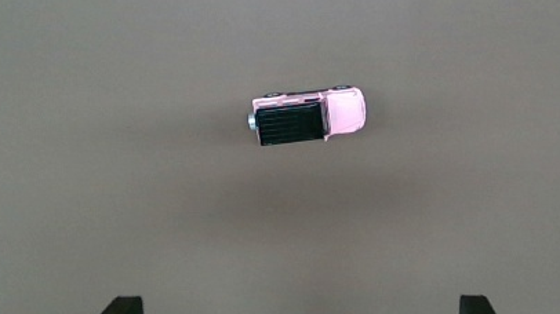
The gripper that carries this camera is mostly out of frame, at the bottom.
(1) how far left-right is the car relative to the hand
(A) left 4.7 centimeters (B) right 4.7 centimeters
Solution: (A)
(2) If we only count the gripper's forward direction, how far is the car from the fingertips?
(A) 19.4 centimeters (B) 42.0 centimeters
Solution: (B)
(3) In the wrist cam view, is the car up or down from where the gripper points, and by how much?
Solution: up 0.9 centimeters
